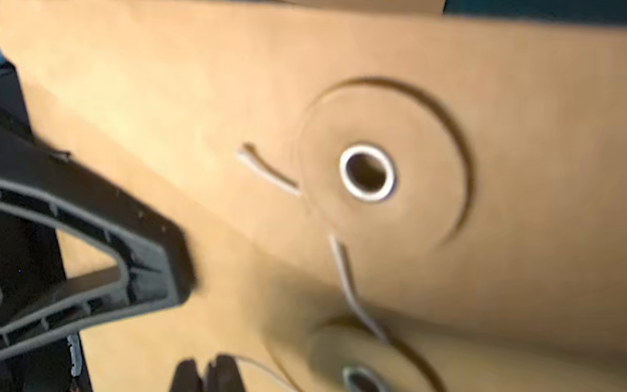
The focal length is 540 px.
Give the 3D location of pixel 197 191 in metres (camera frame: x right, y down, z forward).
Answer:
(-0.022, -0.001, 0.101)

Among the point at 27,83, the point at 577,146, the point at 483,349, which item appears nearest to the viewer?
the point at 577,146

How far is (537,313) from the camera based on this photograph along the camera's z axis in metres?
0.079

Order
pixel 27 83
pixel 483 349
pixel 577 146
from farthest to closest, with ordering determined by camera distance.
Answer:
1. pixel 27 83
2. pixel 483 349
3. pixel 577 146

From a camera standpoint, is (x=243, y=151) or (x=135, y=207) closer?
(x=243, y=151)

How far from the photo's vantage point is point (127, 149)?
106 millimetres

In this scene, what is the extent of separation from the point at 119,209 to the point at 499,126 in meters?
0.076

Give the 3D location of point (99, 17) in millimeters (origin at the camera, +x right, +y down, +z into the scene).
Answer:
(-39, -30, 90)

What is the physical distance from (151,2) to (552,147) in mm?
59

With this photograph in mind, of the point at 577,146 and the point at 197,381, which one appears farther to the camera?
the point at 197,381

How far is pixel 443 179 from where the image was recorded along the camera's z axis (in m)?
0.074

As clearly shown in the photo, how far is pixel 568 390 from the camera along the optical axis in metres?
0.084

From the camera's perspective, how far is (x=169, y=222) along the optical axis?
11.1 cm

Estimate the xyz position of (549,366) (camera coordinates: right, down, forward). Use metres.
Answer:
(0.029, 0.019, 0.083)

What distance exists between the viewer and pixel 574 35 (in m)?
0.061

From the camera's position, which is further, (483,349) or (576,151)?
(483,349)

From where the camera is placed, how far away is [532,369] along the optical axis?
0.278 ft

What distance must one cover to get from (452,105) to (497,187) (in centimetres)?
1.1

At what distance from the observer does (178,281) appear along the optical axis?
0.112m

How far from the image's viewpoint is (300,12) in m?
0.073

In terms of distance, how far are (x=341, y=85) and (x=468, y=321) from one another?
3.5 cm

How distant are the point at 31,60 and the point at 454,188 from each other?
8.8 cm
